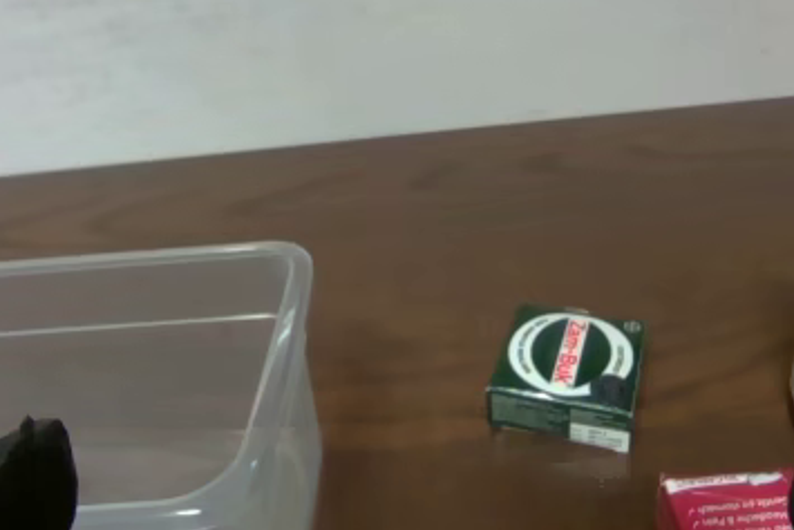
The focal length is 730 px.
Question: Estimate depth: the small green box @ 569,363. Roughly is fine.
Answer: About 32 cm

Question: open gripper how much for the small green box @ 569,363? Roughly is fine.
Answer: About 6 cm

